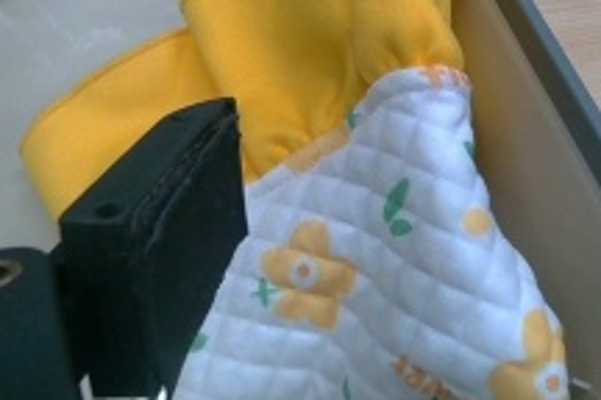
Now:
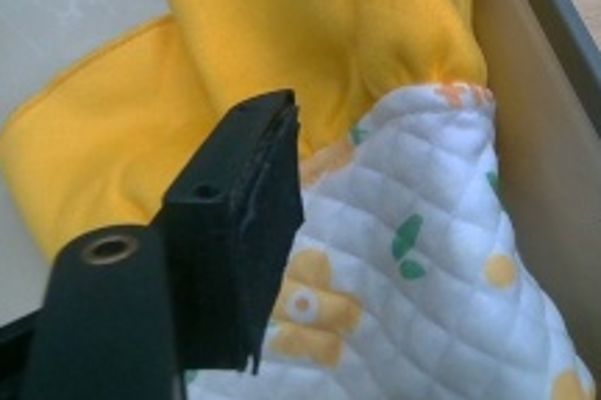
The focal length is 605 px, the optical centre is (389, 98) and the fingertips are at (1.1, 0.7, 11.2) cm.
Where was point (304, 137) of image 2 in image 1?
[305, 128]
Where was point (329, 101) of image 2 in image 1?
[328, 94]
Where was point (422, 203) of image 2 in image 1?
[410, 168]
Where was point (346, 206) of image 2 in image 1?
[343, 182]
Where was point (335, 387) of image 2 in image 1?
[332, 348]
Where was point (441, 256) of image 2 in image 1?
[425, 212]
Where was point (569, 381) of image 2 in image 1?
[538, 319]
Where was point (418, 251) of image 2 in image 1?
[406, 210]
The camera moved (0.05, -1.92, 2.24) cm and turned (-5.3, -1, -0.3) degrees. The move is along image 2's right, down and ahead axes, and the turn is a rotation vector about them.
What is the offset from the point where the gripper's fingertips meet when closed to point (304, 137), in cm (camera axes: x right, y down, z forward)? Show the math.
Same point in image 1: (305, 128)
Lens distortion: small
Corrected for the turn = (305, 128) rotated by (5.3, 1, 0.3) degrees = (316, 72)
Parallax in y = 72 - 137 = -65 px
Pixels from centre = 72 - 98 = -26 px
Depth = (focal length * move down - pixels from centre * move ahead) / parallax = (605 * (-1.92) - (-26) * 2.24) / (-65) = (-1161.6 - (-58.24)) / (-65) = -1103.36 / (-65) = 17.0 cm
Right of the camera = (x - centre x) * depth / focal length = (304 - 389) * 17.0 / 605 = -2.4 cm
Down from the camera = (y - centre y) * depth / focal length = (137 - 98) * 17.0 / 605 = 1.1 cm
Offset = (right, down, depth) - fingertips = (-2.4, 1.1, 17.0) - (1.1, 0.7, 11.2) = (-3.5, 0.4, 5.8) cm
Between the fingers? no
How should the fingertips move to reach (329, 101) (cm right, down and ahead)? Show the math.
Same point in image 1: (328, 94)
Lens distortion: small
Corrected for the turn = (328, 94) rotated by (5.3, 1, 0.3) degrees = (339, 38)
Parallax in y = 38 - 101 = -63 px
Pixels from centre = 38 - 98 = -60 px
Depth = (focal length * move down - pixels from centre * move ahead) / parallax = (605 * (-1.92) - (-60) * 2.24) / (-63) = (-1161.6 - (-134.4)) / (-63) = -1027.2 / (-63) = 16.3 cm
Right of the camera = (x - centre x) * depth / focal length = (329 - 389) * 16.3 / 605 = -1.6 cm
Down from the camera = (y - centre y) * depth / focal length = (101 - 98) * 16.3 / 605 = 0.1 cm
Offset = (right, down, depth) - fingertips = (-1.6, 0.1, 16.3) - (1.1, 0.7, 11.2) = (-2.7, -0.6, 5.1) cm
Between the fingers? no
